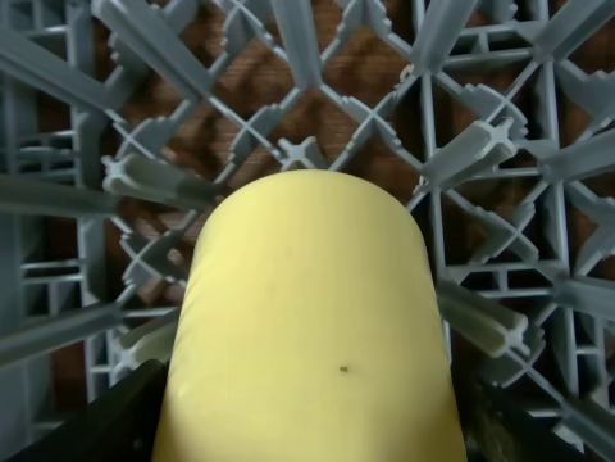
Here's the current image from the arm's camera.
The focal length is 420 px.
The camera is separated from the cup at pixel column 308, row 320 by seven centimetres.
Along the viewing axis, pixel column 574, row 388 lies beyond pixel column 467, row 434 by nine centimetres.
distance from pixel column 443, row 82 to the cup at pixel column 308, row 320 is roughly fifteen centimetres
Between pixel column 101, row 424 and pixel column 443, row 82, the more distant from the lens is pixel column 443, row 82.
